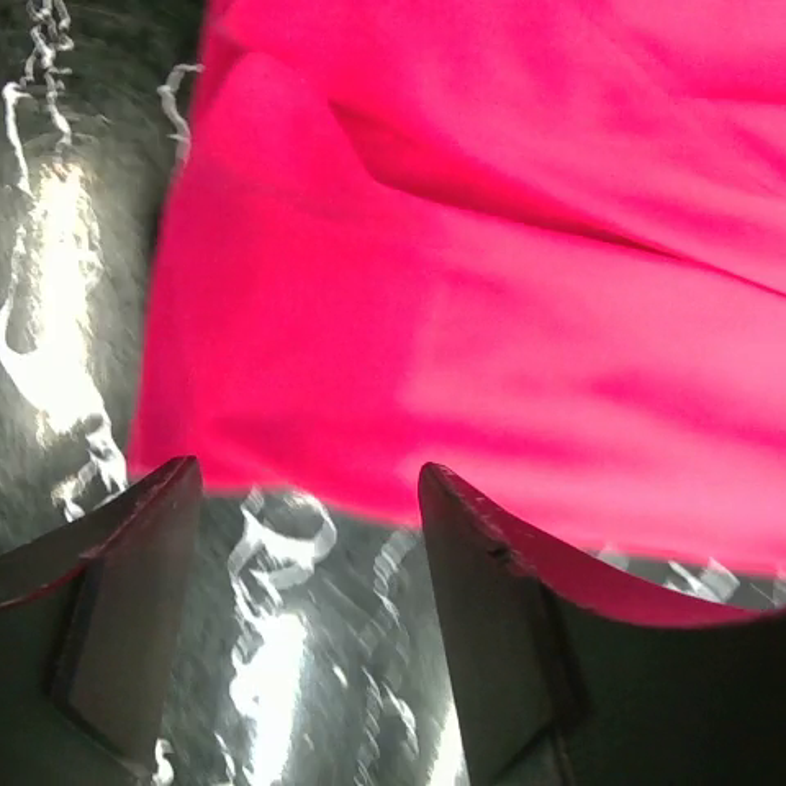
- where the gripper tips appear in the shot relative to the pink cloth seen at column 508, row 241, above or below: Below.
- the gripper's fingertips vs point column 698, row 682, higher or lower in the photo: Higher.
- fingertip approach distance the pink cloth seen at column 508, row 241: 2 inches.
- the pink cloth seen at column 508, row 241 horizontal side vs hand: Right.
